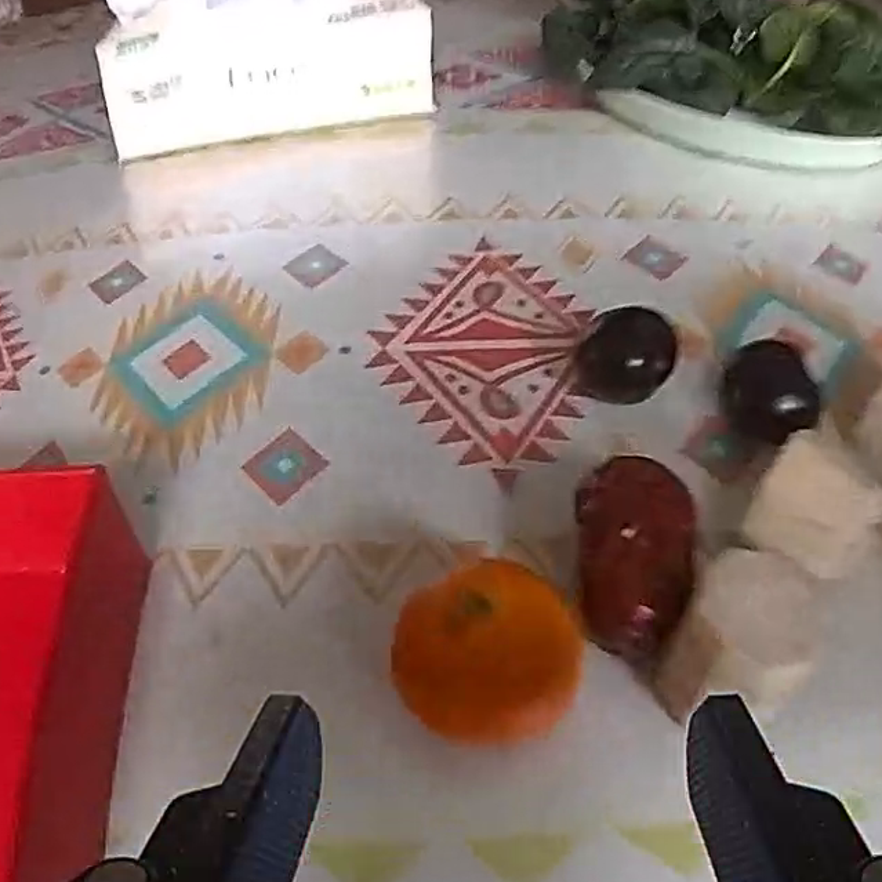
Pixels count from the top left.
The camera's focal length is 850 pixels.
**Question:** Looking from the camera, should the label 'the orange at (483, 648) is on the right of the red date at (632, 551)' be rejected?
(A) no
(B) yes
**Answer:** (B) yes

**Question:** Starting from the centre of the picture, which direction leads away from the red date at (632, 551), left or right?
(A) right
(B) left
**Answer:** (B) left

